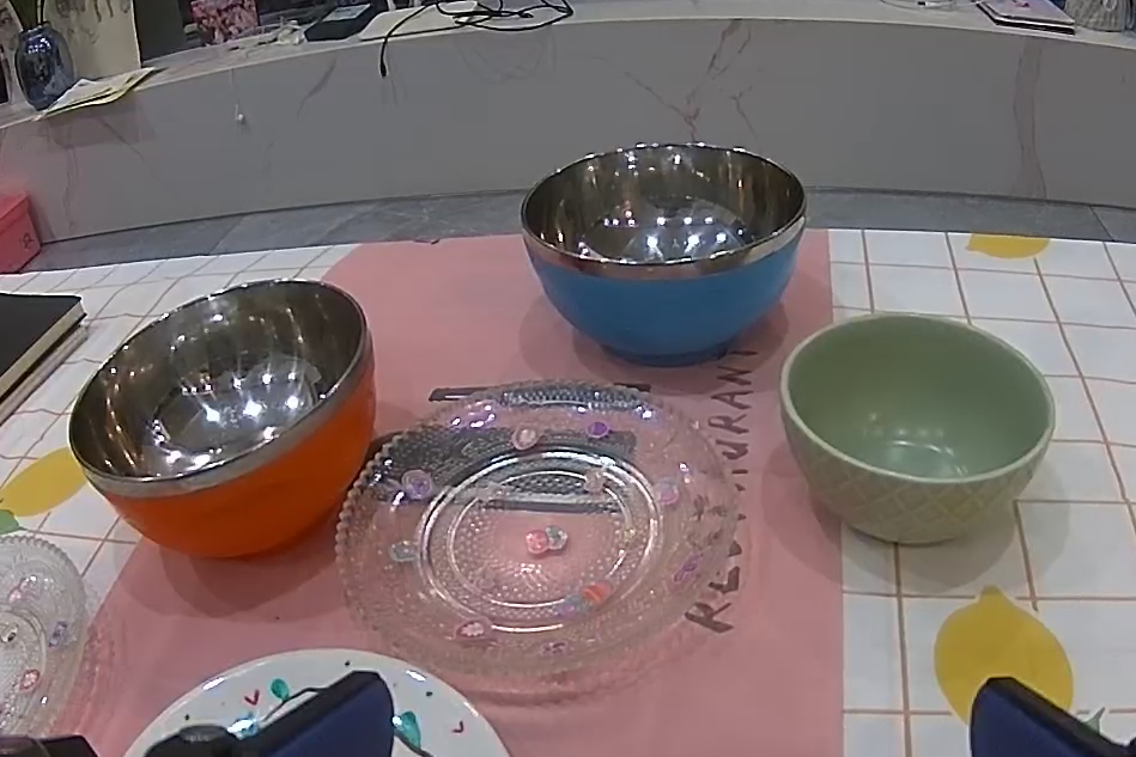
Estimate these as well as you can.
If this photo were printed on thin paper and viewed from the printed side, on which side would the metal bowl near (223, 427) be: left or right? left
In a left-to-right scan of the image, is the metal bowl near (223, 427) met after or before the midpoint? before
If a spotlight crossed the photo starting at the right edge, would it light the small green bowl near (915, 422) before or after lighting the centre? before
